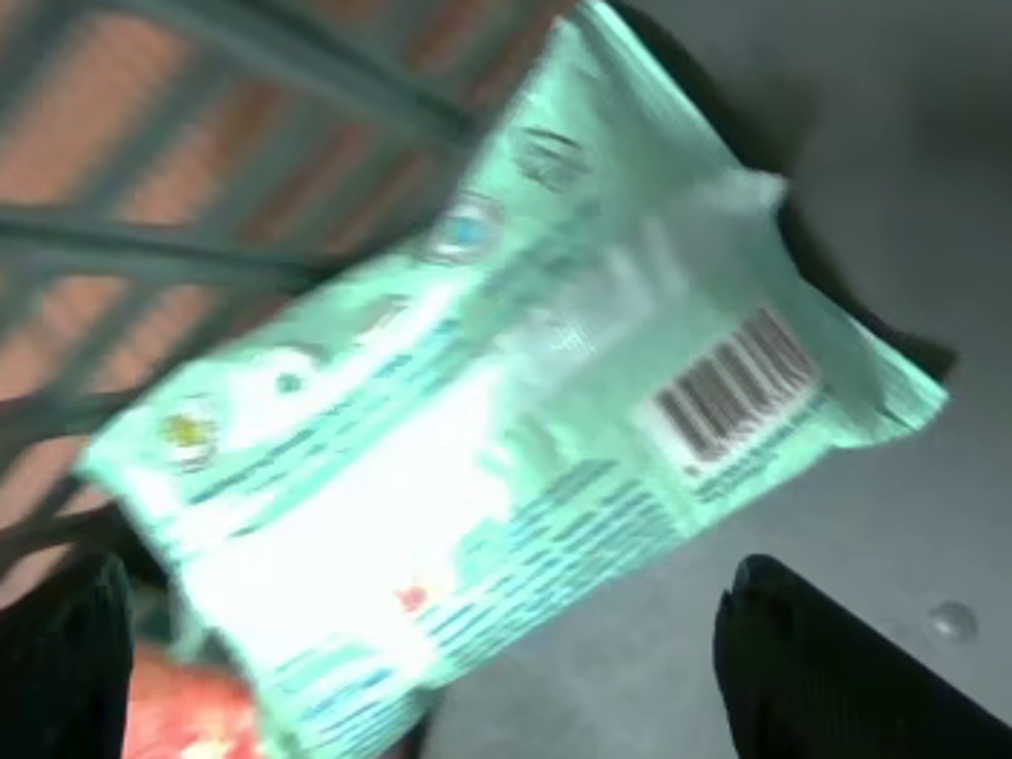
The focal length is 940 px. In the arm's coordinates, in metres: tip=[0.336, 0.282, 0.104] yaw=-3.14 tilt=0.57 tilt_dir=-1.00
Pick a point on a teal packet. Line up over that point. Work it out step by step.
Teal packet: pixel (511, 408)
Going straight down, the gripper lands at: (515, 507)
Offset right in the picture ≈ 0.000 m
Offset up in the picture ≈ 0.015 m
Picture right, in the arm's axes = (cos(yaw), sin(yaw)) = (cos(-3.14), sin(-3.14)) = (-1.000, -0.002)
Picture up, in the arm's axes = (-sin(yaw), cos(yaw)) = (0.002, -1.000)
Move = offset right × picture right + offset up × picture up = 0.000 × (-1.000, -0.002) + 0.015 × (0.002, -1.000) = (0.000, -0.015) m
New position = tip + move = (0.336, 0.282) + (0.000, -0.015) = (0.336, 0.267) m
Length of the move = √(0.000² + (-0.015)²) = 0.015 m
Lined up before the move (within 0.02 m)? 0.015 < 0.02, so yes
